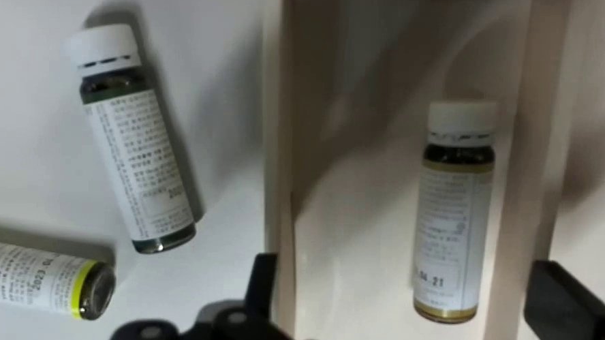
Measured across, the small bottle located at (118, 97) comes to 23 mm.
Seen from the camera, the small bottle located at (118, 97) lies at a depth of 164 mm.
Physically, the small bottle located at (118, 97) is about 77 mm in length.
